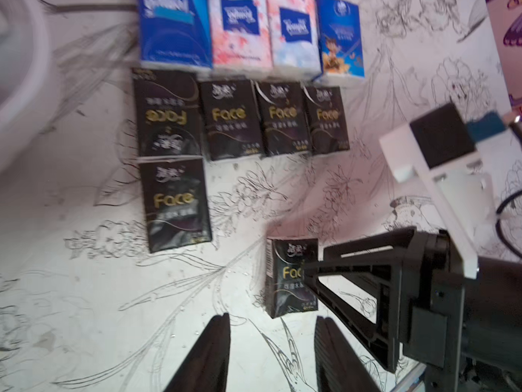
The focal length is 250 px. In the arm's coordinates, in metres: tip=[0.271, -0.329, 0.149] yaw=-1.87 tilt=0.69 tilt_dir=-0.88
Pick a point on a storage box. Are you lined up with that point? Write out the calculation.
Storage box: pixel (2, 121)
Going straight down, the gripper lands at: (208, 264)
Gap right in the picture ≈ -0.111 m
Gap up in the picture ≈ 0.082 m
Picture right, in the arm's axes = (cos(yaw), sin(yaw)) = (cos(-1.87), sin(-1.87)) = (-0.295, -0.956)
Picture up, in the arm's axes = (-sin(yaw), cos(yaw)) = (0.956, -0.295)
Move = gap right × picture right + gap up × picture up = -0.111 × (-0.295, -0.956) + 0.082 × (0.956, -0.295) = (0.111, 0.082) m
Target = tip + move = (0.271, -0.329) + (0.111, 0.082) = (0.382, -0.247) m
Distance to move = √(0.111² + 0.082²) = 0.138 m
Lined up (within 0.02 m)? 0.138 ≥ 0.02, so no
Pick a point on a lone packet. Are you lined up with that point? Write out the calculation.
Lone packet: pixel (175, 205)
Going straight down, the gripper lands at: (208, 264)
Gap right in the picture ≈ -0.029 m
Gap up in the picture ≈ 0.047 m
Picture right, in the arm's axes = (cos(yaw), sin(yaw)) = (cos(-1.87), sin(-1.87)) = (-0.295, -0.956)
Picture up, in the arm's axes = (-sin(yaw), cos(yaw)) = (0.956, -0.295)
Move = gap right × picture right + gap up × picture up = -0.029 × (-0.295, -0.956) + 0.047 × (0.956, -0.295) = (0.053, 0.014) m
Target = tip + move = (0.271, -0.329) + (0.053, 0.014) = (0.324, -0.315) m
Distance to move = √(0.053² + 0.014²) = 0.055 m
Lined up (within 0.02 m)? 0.055 ≥ 0.02, so no
